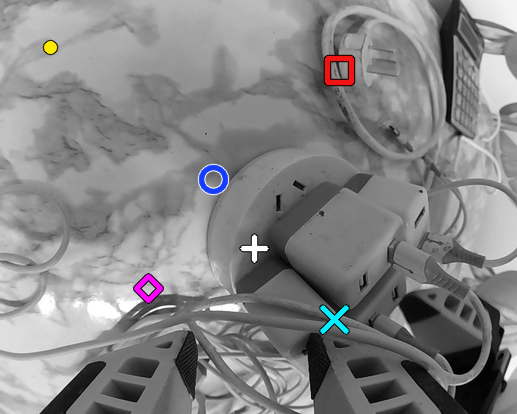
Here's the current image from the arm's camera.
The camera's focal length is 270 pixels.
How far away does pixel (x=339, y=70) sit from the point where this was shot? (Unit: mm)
154 millimetres.
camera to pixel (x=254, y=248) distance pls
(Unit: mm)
125 millimetres.
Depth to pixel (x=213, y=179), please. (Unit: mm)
137 millimetres.
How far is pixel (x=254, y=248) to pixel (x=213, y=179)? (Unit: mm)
40 millimetres.
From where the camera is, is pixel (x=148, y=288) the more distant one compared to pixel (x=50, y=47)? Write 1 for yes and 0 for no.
1
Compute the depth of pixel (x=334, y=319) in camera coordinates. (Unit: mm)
86 millimetres.
